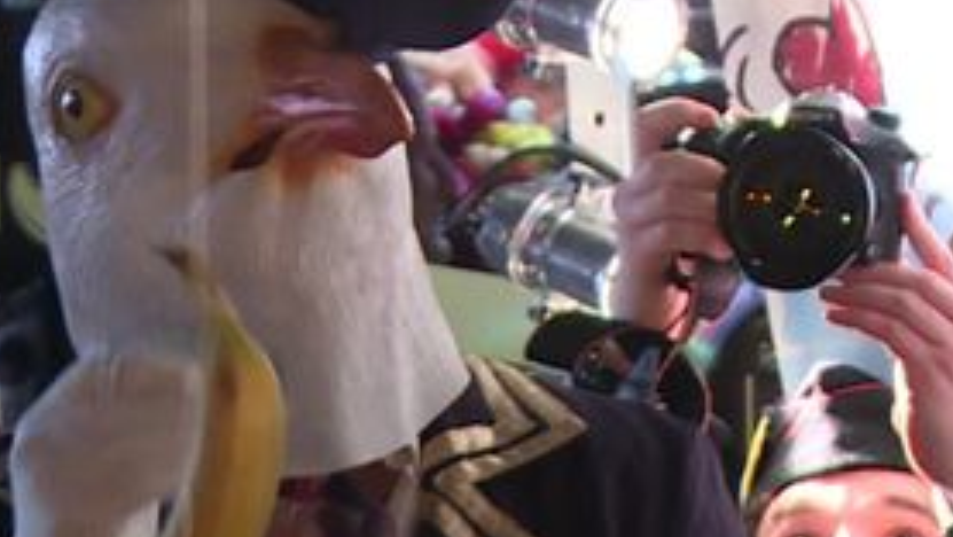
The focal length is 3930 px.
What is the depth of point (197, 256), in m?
1.744
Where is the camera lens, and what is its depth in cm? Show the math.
Position in the image: (796, 208)
Edge pixels: (772, 287), (817, 132)
Apparent size = √((817 − 772)² + (287 − 132)²) = 161 px
Real size ≈ 7.7 cm
Distance = focal length × real size ÷ apparent size = 3930 × 7.7 ÷ 161 = 188.0 cm
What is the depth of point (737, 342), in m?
1.960
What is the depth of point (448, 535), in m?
1.807
